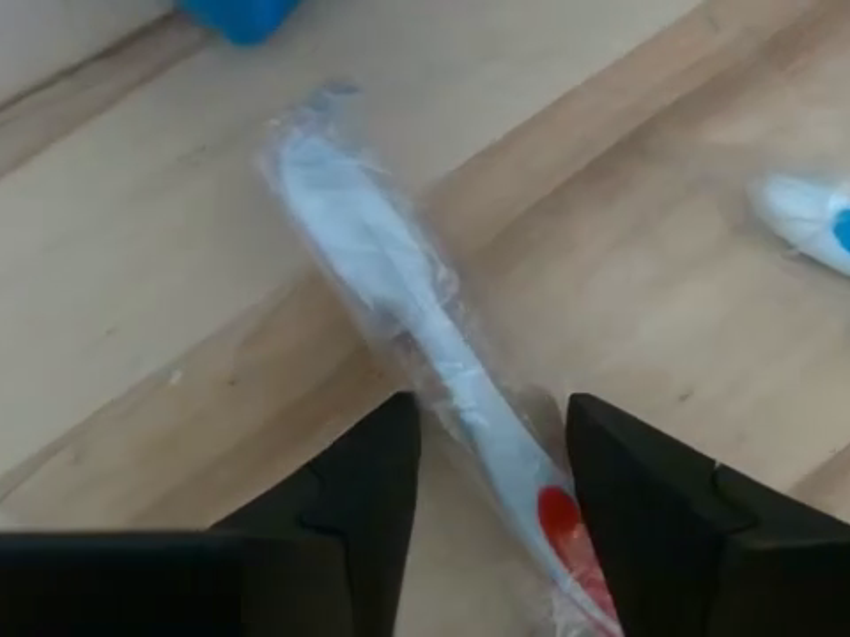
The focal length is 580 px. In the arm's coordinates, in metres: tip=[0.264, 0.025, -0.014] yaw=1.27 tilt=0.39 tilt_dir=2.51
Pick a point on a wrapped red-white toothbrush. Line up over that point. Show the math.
Wrapped red-white toothbrush: at (424, 337)
Spot straight below the gripper: (496, 424)
Error right in the image: about -0.014 m
Error up in the image: about 0.017 m
Image right, in the arm's axes = (cos(yaw), sin(yaw)) = (cos(1.27), sin(1.27)) = (0.296, 0.955)
Image up, in the arm's axes = (-sin(yaw), cos(yaw)) = (-0.955, 0.296)
Move = error right * image right + error up * image up = -0.014 * (0.296, 0.955) + 0.017 * (-0.955, 0.296) = (-0.020, -0.008) m
New position = tip + move = (0.264, 0.025) + (-0.020, -0.008) = (0.244, 0.017) m
Length of the move = sqrt((-0.020)^2 + (-0.008)^2) = 0.022 m
Lined up to begin with (within 0.02 m)? 0.022 >= 0.02, so no
